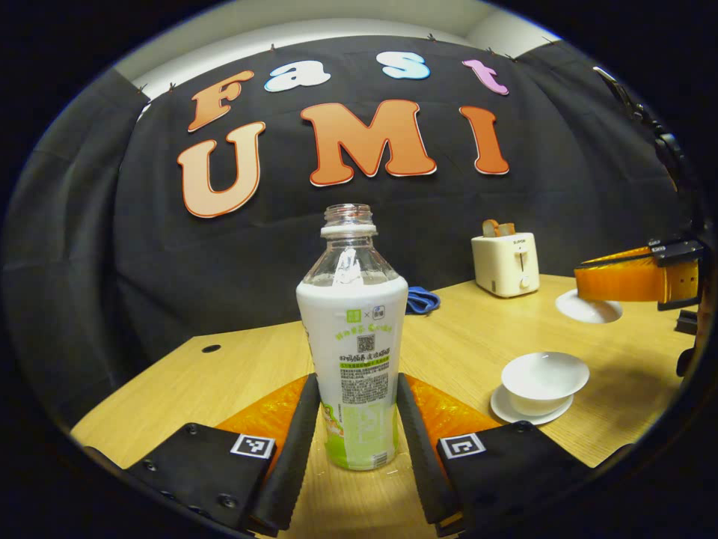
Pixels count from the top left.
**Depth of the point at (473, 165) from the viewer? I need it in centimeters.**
60.2 cm

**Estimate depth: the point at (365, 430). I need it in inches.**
4.4 in

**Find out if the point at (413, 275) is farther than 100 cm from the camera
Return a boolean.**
false

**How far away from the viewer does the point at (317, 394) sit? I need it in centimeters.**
12.3 cm

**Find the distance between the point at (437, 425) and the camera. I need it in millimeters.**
83 mm

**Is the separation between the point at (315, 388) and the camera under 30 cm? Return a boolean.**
true

